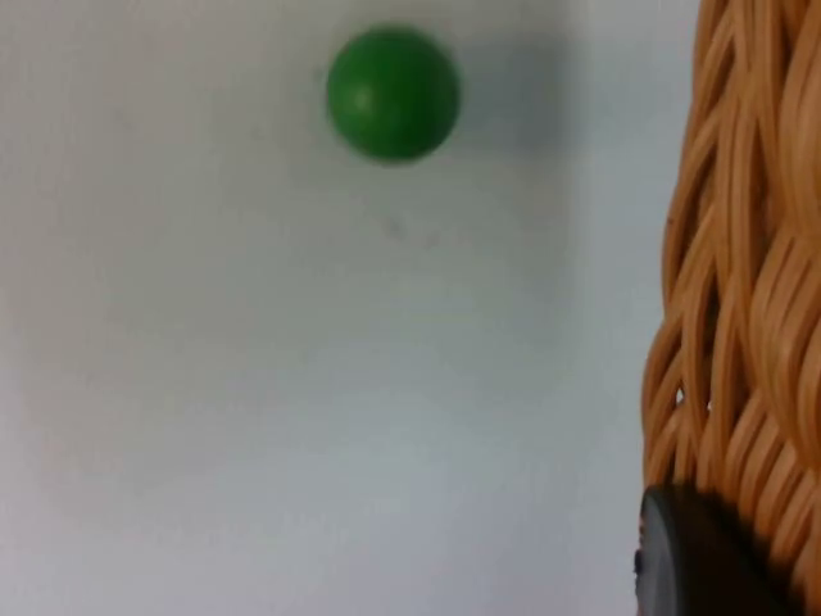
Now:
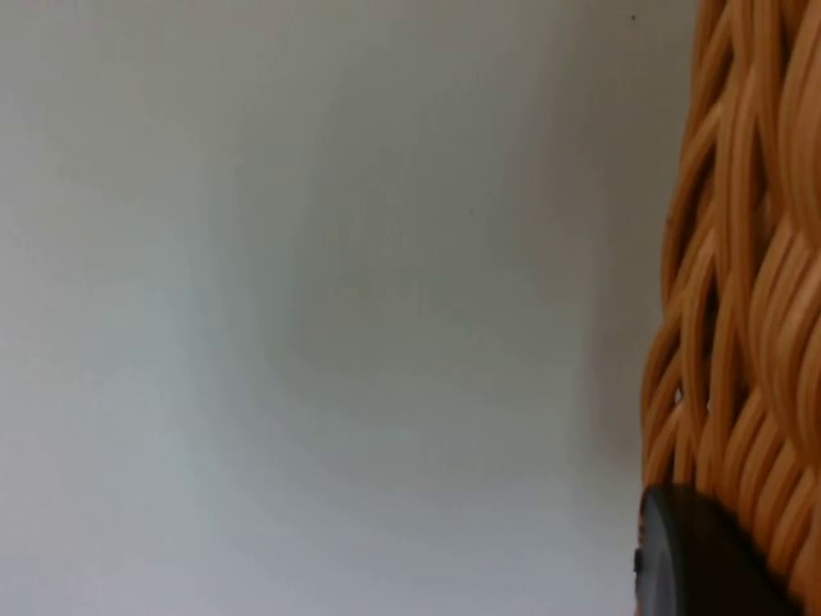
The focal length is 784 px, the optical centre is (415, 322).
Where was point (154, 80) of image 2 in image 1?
out of view
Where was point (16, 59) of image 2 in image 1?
out of view
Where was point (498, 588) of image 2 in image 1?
out of view
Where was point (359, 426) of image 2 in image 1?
out of view
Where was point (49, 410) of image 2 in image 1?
out of view
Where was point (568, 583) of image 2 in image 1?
out of view
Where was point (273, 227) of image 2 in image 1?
out of view
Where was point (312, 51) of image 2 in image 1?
out of view
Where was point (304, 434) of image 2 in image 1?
out of view
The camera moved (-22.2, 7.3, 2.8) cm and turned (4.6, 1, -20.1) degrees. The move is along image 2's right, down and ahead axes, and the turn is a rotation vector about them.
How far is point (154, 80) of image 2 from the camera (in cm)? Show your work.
In image 1: out of view, so can't triangulate
Depth ≈ 17.1 cm
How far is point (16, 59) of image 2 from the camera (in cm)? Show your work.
In image 1: out of view, so can't triangulate
Depth ≈ 16.0 cm
